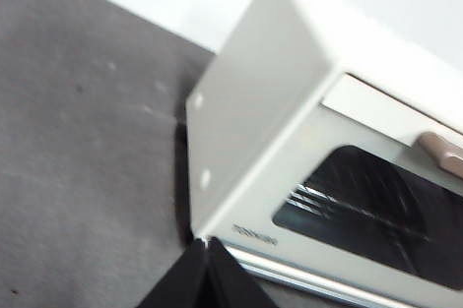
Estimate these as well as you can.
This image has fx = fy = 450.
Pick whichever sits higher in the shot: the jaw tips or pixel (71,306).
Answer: the jaw tips
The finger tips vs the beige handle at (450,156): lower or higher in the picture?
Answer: lower
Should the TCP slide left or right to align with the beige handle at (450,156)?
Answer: right
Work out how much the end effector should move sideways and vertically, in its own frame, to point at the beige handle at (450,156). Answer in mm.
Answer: right by 146, down by 33
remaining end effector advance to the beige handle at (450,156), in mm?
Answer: 147
